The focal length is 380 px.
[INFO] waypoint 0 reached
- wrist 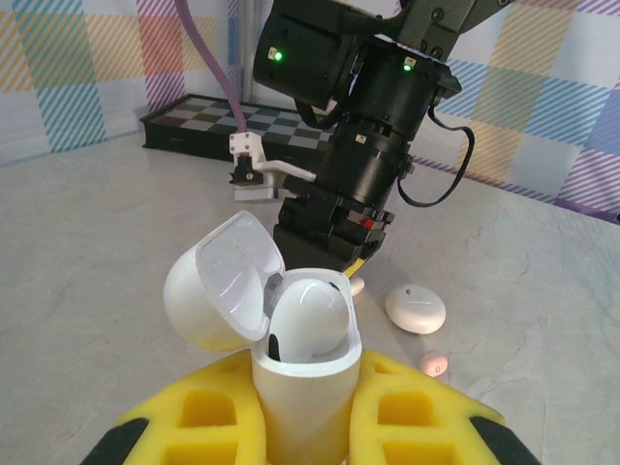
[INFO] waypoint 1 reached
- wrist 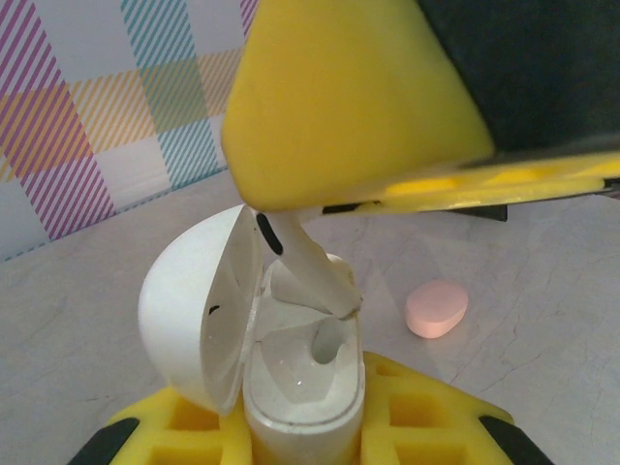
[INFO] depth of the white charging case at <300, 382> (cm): 6.0
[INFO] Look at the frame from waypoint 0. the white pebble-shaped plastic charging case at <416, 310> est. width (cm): 4.8
